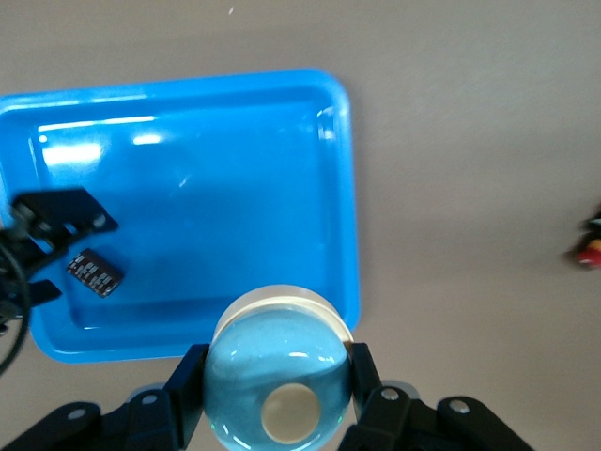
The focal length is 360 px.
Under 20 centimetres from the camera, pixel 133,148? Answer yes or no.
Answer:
No.
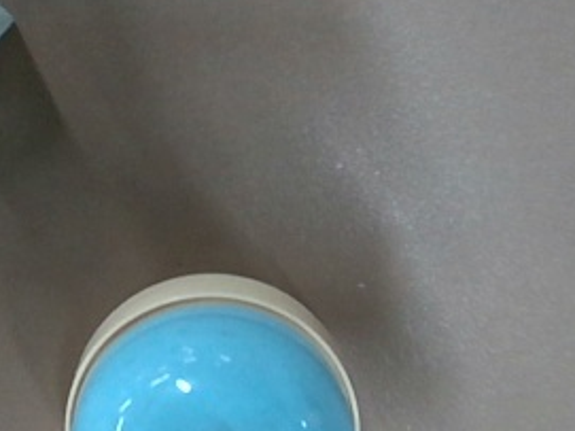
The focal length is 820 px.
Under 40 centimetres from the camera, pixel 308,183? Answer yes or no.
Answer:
Yes.
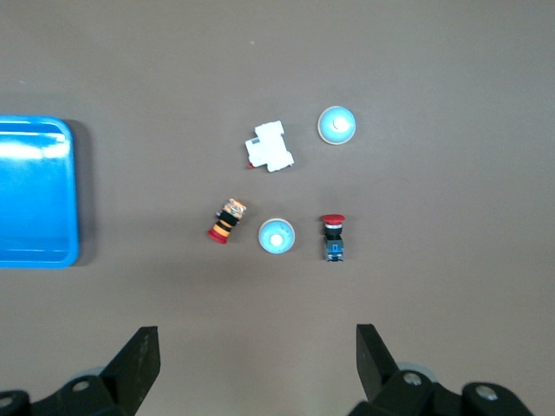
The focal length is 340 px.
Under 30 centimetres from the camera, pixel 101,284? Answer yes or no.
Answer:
No.
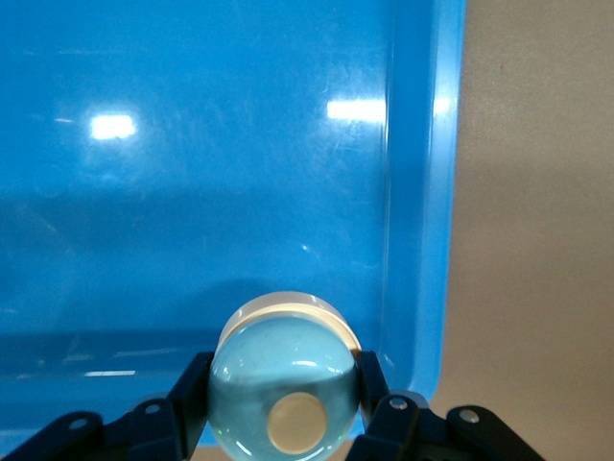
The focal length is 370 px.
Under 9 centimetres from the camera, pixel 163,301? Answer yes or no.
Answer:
No.
